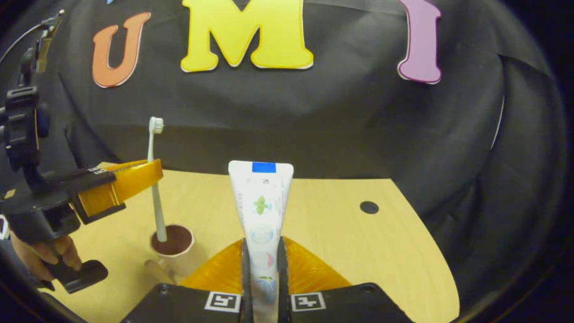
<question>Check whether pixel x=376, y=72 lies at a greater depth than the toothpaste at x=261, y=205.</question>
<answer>yes</answer>
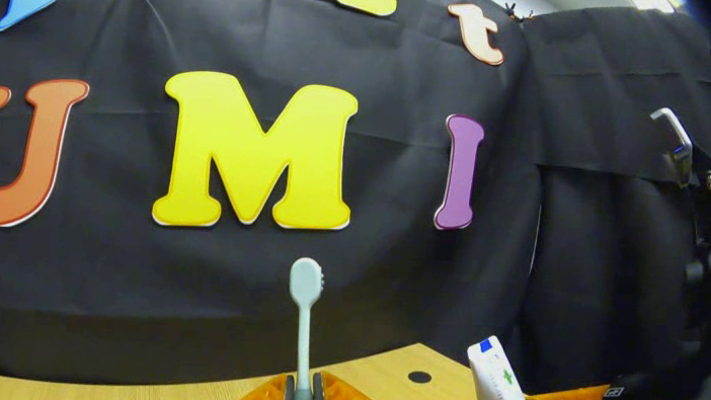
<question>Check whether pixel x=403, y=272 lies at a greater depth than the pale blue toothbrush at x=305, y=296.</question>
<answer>yes</answer>
